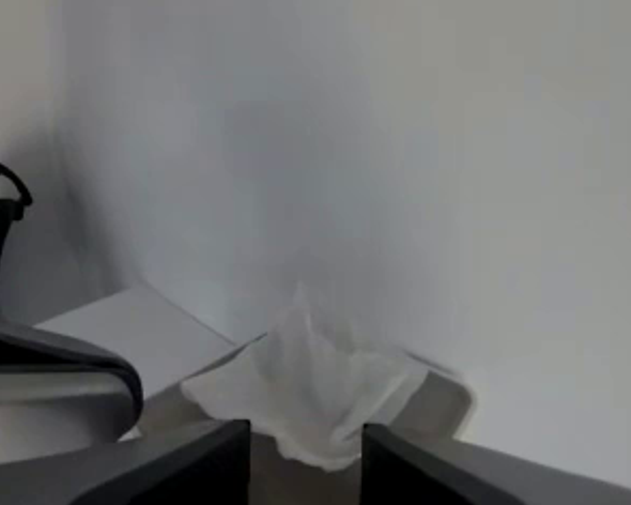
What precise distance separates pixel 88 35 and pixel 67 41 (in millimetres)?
159

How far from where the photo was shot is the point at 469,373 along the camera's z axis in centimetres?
15.6

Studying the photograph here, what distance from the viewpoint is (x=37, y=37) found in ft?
1.833

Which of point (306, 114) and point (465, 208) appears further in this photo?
point (306, 114)

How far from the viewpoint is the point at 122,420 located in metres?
0.086

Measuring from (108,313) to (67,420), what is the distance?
1.150 ft

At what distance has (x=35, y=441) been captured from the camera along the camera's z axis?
66 mm

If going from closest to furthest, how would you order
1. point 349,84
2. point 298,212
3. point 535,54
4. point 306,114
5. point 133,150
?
point 535,54, point 349,84, point 306,114, point 298,212, point 133,150

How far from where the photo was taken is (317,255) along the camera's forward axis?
20.1 cm

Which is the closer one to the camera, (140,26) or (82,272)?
(140,26)

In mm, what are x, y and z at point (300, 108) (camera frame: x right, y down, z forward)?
(-8, -81, 172)

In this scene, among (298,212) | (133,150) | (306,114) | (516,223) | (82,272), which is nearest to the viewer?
(516,223)

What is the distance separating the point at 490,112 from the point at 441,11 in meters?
0.046

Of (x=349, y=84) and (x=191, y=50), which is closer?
(x=349, y=84)

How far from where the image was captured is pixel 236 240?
25.4 cm

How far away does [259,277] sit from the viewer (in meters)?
0.249

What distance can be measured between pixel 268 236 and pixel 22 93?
982 millimetres

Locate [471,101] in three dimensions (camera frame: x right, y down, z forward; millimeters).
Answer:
(63, -61, 117)

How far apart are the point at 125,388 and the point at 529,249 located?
0.517ft

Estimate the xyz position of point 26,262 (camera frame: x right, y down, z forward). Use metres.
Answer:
(-0.850, 0.020, 0.755)

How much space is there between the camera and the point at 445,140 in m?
0.129

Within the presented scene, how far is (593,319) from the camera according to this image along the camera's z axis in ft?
0.354

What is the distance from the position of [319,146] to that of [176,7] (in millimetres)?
184
